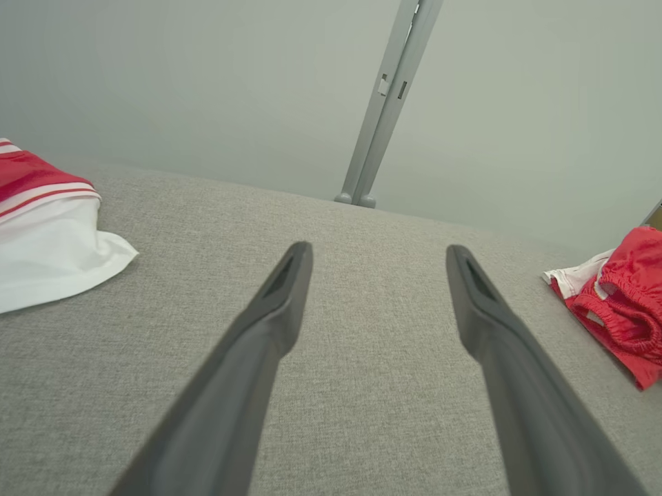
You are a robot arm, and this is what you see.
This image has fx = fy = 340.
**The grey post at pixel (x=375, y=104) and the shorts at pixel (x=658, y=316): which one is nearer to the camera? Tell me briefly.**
The shorts, by the look of it.

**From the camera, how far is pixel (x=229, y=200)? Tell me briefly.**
Pixel (x=229, y=200) sits about 33.2 cm away.

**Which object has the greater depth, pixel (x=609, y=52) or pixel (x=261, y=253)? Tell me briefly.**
Pixel (x=609, y=52) is more distant.

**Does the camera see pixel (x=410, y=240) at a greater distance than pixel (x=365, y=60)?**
No.

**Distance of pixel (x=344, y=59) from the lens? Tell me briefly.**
Maybe 53.7 cm.

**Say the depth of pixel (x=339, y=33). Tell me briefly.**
The depth is 51.0 cm.

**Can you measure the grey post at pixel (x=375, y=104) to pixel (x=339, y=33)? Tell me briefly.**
Somewhere around 13.3 cm.

